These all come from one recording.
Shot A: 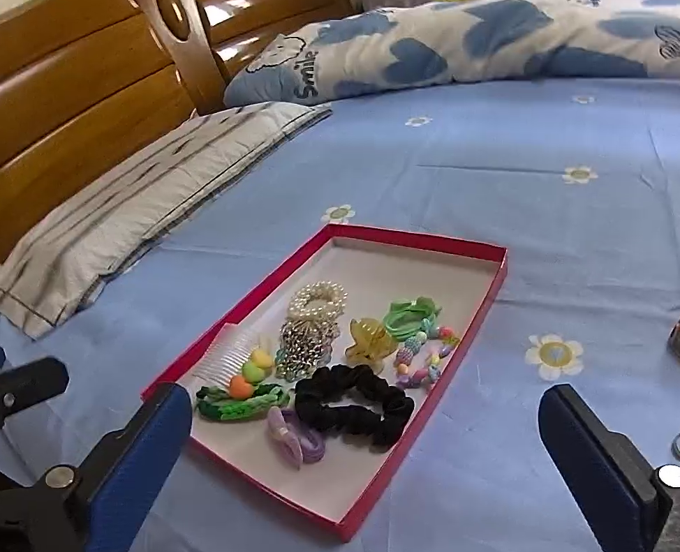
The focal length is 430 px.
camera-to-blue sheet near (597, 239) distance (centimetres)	38.3
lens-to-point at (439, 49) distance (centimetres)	85.0
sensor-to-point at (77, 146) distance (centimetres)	85.9
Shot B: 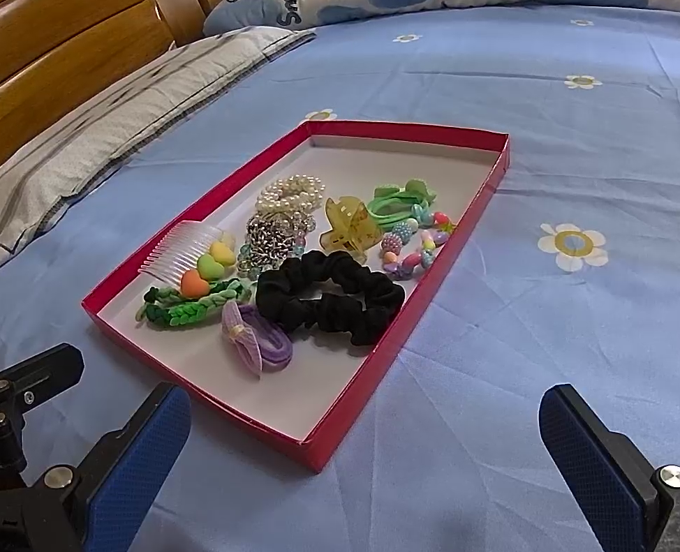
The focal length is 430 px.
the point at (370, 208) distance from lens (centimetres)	30.6
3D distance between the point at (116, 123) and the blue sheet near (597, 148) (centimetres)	63.6
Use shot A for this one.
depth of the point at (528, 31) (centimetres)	76.1
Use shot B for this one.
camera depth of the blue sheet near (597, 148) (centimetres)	31.3
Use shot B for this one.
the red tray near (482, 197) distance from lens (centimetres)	27.5
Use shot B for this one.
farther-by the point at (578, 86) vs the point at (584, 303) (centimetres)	19.4
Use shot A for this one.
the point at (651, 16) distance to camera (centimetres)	63.4
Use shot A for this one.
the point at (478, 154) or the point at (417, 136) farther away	point at (417, 136)
